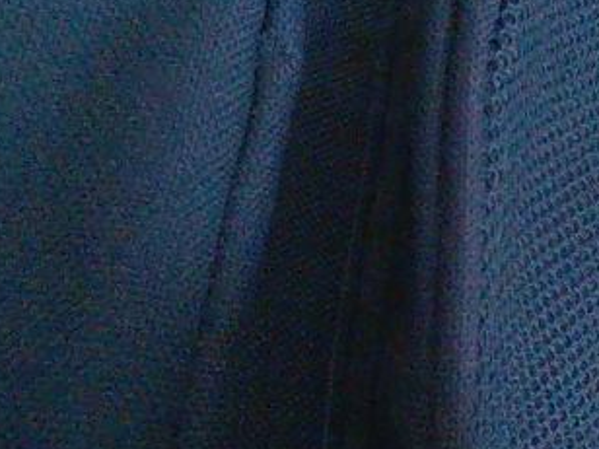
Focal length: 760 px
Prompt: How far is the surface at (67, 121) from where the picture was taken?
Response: 9.9 centimetres

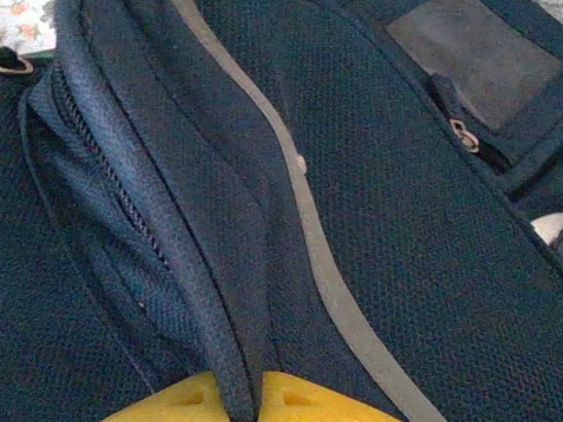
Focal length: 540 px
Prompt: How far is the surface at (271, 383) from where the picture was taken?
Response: 8.5 centimetres

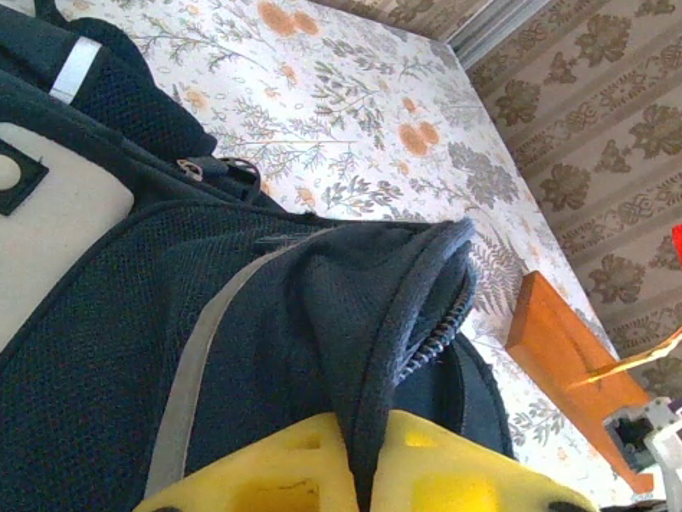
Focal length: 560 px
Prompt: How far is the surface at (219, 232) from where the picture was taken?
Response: 23.2 centimetres

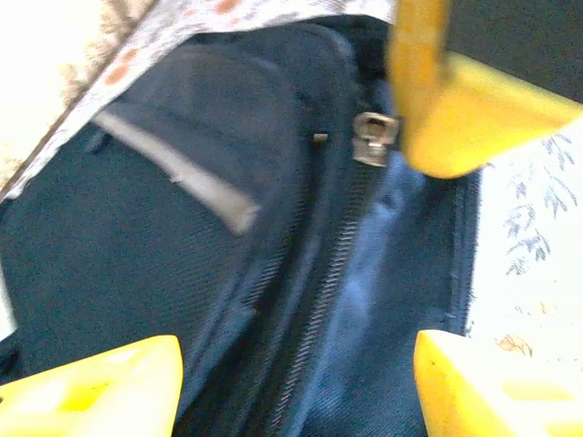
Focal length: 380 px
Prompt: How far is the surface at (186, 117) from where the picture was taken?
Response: 18.4 centimetres

